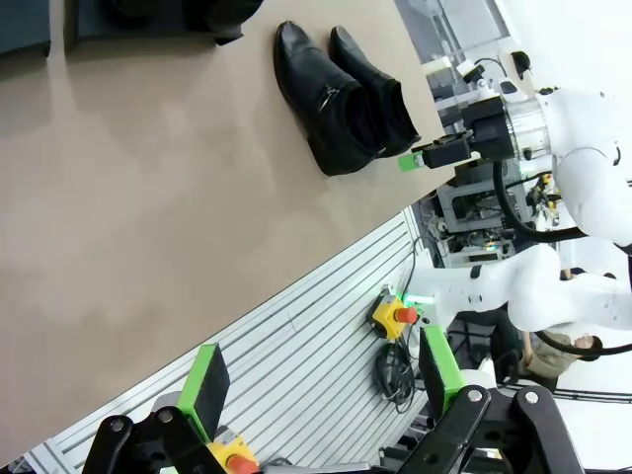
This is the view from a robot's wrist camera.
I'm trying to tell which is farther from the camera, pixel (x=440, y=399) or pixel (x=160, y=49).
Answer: Pixel (x=160, y=49)
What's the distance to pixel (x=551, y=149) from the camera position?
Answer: 41.0cm
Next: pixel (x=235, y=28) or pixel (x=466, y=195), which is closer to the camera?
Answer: Pixel (x=235, y=28)
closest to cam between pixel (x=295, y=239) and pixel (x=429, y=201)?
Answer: Pixel (x=295, y=239)
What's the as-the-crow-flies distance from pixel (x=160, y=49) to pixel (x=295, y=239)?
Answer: 32.6cm
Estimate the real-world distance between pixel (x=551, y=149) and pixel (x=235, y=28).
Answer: 44.9cm
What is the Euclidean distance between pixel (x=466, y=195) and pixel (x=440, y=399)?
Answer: 291.3cm
